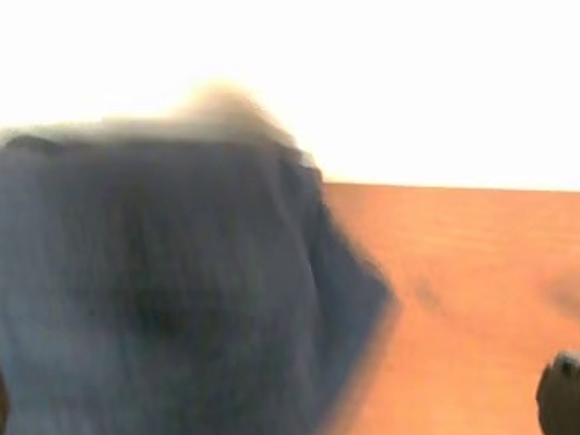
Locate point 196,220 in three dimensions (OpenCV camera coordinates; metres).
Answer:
(-0.054, 0.002, 0.328)

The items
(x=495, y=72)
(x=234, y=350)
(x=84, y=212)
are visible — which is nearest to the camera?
(x=234, y=350)

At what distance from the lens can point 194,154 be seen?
35.5 cm

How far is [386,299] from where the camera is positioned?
361 mm

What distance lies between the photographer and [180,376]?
0.297 meters

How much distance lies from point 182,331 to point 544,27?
0.882ft

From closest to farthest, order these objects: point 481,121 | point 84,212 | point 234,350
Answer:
point 234,350
point 84,212
point 481,121

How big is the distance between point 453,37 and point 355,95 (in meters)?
0.076

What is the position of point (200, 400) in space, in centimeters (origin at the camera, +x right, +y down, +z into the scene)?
(-4.6, 9.3, 29.2)

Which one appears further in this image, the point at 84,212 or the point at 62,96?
the point at 62,96

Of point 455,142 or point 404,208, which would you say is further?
point 404,208

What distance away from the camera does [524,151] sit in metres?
0.443

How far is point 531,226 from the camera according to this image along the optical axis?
47.3cm

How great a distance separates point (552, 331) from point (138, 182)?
1.056ft

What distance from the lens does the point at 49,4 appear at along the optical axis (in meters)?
0.311

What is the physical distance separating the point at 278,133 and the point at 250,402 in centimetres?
20.3

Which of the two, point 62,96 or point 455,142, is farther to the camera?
point 455,142

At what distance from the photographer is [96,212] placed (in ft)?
1.081

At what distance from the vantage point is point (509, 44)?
340 millimetres

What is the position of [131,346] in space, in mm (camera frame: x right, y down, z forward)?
(-84, 68, 303)

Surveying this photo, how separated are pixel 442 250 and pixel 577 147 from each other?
0.129m

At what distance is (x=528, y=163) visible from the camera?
1.506 feet

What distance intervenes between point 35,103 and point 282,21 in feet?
0.626
